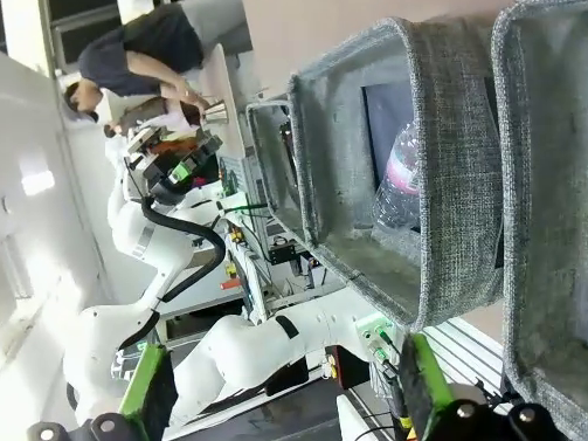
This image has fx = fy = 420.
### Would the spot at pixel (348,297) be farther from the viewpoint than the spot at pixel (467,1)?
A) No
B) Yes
B)

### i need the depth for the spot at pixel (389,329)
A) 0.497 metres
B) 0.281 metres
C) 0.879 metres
C)

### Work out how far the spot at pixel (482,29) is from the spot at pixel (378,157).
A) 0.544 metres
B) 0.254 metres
B)

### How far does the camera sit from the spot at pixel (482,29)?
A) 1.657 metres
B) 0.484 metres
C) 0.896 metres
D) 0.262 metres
D)

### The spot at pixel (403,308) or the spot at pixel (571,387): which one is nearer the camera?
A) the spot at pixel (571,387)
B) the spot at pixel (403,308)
A)

